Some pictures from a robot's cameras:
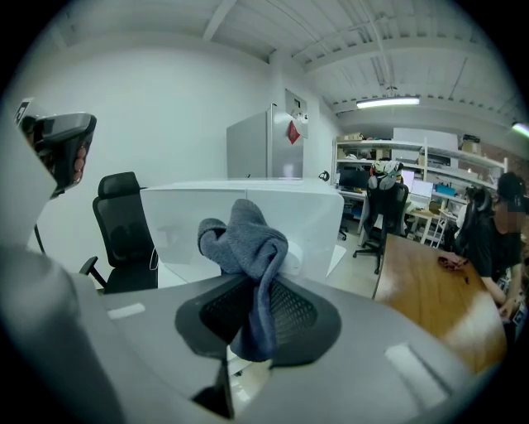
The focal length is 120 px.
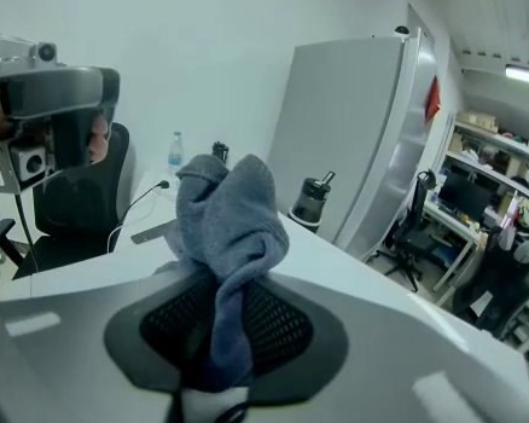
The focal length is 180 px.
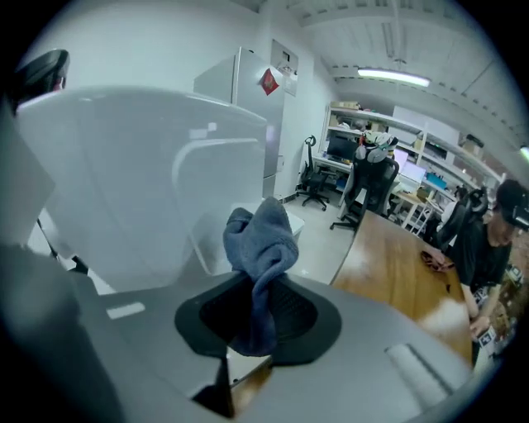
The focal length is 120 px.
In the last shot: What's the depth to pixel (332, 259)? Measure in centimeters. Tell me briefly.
Depth: 120.9 cm.
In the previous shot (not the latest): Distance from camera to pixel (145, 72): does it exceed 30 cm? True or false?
true
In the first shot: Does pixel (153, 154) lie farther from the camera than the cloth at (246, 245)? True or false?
true
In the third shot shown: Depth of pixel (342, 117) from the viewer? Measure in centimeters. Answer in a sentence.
I'd estimate 218.5 cm.
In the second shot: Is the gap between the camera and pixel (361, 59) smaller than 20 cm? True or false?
false
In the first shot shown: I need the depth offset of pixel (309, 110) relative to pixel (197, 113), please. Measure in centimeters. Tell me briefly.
Just about 60.7 cm.
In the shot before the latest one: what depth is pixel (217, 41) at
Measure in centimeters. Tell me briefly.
Looks like 58.3 cm.
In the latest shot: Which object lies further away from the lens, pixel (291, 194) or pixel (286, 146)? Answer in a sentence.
Pixel (291, 194) is more distant.
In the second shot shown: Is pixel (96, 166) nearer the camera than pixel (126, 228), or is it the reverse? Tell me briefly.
Pixel (126, 228).
